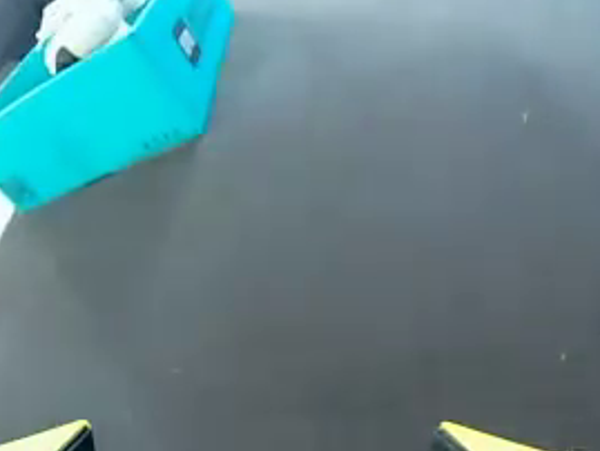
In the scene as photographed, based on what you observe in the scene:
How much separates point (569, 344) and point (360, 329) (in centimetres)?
12.3

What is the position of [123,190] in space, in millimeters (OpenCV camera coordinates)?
(-191, -39, 487)

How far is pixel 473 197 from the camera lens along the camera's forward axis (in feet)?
1.00

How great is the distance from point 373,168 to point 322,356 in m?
0.15

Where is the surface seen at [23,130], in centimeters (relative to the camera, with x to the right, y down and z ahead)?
(-31.3, -11.3, 46.7)

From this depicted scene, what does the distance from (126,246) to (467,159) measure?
30.6 centimetres

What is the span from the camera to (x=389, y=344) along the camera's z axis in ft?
0.85

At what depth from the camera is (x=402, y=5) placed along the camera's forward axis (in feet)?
1.74

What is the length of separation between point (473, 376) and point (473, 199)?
0.409 ft

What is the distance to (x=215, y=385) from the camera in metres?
0.28

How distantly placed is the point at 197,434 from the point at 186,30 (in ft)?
1.48

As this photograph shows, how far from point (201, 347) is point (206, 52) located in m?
0.40

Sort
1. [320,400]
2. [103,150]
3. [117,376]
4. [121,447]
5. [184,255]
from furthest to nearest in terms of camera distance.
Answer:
[103,150] → [184,255] → [117,376] → [121,447] → [320,400]

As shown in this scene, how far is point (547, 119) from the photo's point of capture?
1.061ft

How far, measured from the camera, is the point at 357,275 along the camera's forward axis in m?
0.30

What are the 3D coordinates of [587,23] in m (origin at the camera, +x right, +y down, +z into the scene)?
(0.293, -0.206, 0.381)

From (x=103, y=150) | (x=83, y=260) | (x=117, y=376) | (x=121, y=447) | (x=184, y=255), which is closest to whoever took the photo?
(x=121, y=447)

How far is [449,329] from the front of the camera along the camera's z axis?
25.2 centimetres

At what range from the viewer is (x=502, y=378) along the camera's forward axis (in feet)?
0.72

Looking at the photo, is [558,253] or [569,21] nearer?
[558,253]

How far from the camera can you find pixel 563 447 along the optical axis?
18.4 centimetres

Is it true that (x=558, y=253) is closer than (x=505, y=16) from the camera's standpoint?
Yes

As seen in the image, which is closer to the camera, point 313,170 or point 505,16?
point 313,170
